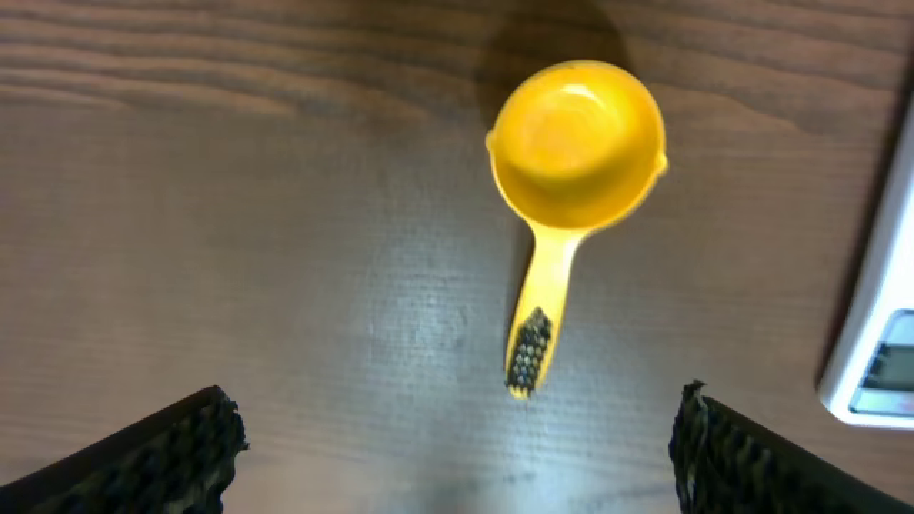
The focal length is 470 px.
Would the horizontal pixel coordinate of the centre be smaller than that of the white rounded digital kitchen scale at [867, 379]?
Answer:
yes
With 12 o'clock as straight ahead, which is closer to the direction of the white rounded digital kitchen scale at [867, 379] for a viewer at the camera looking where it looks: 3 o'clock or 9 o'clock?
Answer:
3 o'clock
